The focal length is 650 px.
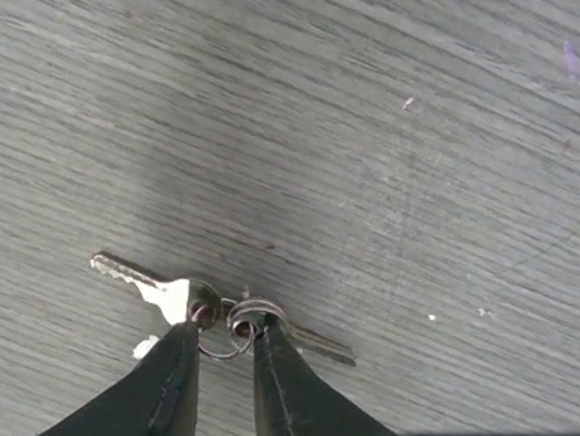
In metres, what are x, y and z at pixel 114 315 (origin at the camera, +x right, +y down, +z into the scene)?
(-0.043, 0.024, 0.152)

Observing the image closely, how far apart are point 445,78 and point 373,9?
2.1 cm

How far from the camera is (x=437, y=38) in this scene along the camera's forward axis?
0.138 meters

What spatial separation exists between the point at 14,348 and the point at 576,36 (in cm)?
14.5

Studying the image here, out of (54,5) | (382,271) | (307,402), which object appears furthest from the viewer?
(382,271)

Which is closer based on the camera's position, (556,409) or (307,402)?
(307,402)

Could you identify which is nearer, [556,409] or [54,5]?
[54,5]

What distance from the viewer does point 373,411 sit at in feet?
0.534

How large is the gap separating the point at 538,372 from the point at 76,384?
115 mm

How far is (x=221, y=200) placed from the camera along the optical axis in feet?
0.476

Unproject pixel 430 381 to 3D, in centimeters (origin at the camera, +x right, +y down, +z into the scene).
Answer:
(3.5, 4.1, 16.1)

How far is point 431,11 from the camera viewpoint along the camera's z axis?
0.449 feet

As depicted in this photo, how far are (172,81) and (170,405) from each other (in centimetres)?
7.2

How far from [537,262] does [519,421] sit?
43 millimetres

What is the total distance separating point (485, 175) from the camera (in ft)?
0.483

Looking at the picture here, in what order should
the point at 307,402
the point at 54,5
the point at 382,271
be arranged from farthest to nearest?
the point at 382,271 > the point at 54,5 > the point at 307,402

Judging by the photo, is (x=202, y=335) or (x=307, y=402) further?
(x=202, y=335)

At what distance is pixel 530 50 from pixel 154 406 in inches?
4.13

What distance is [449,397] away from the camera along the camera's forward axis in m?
0.163

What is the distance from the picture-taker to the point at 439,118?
143 mm

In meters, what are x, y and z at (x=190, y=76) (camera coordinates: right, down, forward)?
(-0.021, -0.030, 0.137)

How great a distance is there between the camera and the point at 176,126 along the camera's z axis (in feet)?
0.459

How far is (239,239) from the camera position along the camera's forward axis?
0.148 m
